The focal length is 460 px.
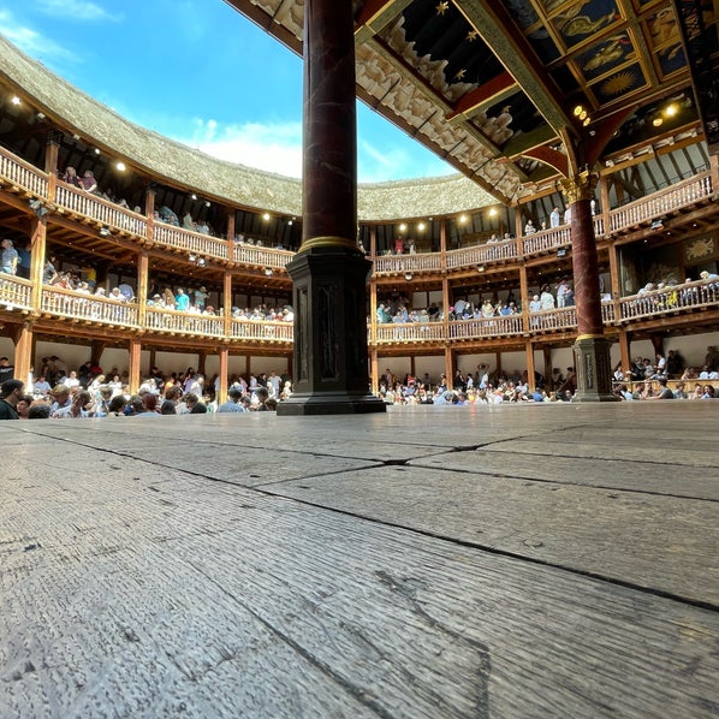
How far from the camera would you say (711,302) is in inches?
438

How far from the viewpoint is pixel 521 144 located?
312 inches

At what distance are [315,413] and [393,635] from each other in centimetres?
285

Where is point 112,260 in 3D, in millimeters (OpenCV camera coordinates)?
(-7579, -3042, 14116)

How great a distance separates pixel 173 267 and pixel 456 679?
16529 millimetres

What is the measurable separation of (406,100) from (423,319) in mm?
10503

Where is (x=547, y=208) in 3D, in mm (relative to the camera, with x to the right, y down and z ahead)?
(7068, -5670, 17298)

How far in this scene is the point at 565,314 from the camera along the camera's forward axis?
14.2 meters

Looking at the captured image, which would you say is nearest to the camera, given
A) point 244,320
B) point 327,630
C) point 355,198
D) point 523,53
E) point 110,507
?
point 327,630

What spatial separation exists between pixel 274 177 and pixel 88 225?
1085cm

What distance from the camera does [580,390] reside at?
711 cm

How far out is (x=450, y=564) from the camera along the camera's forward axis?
39cm

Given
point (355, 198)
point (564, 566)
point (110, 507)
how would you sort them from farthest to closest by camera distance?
point (355, 198), point (110, 507), point (564, 566)

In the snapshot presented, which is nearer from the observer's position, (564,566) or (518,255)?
(564,566)

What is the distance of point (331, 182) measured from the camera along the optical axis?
3.38 m

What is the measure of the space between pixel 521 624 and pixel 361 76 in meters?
7.37

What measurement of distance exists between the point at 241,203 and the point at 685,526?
17.0 metres

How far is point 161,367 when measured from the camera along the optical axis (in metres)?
15.7

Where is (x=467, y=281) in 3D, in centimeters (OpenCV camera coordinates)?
(417, -301, 1786)

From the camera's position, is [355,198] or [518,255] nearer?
[355,198]

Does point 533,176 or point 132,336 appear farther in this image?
point 132,336

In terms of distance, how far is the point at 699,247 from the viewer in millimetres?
13494

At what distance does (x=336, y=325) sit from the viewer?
3.25m
